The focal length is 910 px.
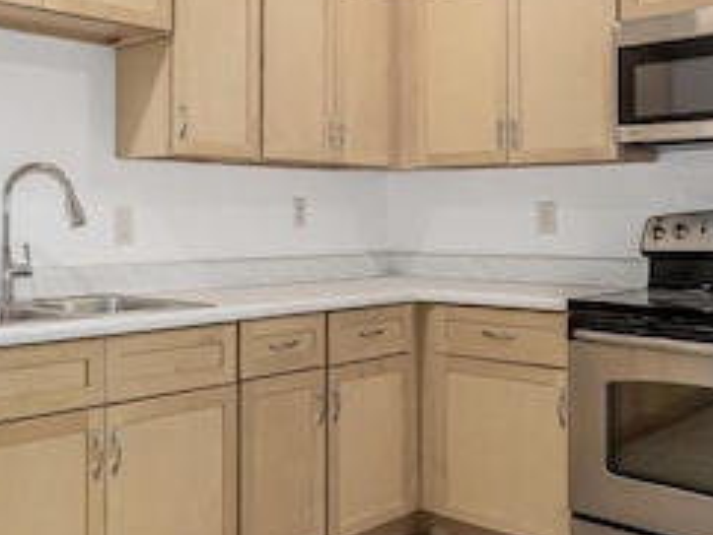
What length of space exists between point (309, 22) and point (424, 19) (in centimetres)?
56

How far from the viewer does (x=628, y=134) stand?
3.10 meters

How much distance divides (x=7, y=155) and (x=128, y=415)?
37.0 inches

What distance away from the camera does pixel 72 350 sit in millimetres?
2283

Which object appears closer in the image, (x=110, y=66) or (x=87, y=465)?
(x=87, y=465)

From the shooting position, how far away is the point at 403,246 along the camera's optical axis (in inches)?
165

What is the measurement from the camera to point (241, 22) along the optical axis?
3086 mm

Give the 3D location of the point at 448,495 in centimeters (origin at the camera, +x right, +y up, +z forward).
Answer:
(31, -81, 338)

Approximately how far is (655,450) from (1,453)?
186cm

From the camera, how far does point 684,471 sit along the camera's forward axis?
2.78m

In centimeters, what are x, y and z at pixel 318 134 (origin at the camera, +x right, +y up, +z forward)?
(-15, 51, 341)

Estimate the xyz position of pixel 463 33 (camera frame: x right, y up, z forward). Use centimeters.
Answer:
(40, 91, 355)

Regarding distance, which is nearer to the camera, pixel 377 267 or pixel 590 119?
pixel 590 119

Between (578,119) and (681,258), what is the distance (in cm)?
59

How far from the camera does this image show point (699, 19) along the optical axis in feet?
9.59

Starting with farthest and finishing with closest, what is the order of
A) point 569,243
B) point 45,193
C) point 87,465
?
point 569,243, point 45,193, point 87,465

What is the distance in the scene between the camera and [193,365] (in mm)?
2614

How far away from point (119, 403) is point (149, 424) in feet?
0.40

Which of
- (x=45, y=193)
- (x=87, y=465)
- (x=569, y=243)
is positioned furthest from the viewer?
(x=569, y=243)

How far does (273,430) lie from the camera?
2.88 metres

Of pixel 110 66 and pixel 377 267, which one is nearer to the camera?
pixel 110 66

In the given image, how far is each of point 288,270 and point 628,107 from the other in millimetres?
1441

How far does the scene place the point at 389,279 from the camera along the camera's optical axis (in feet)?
13.1
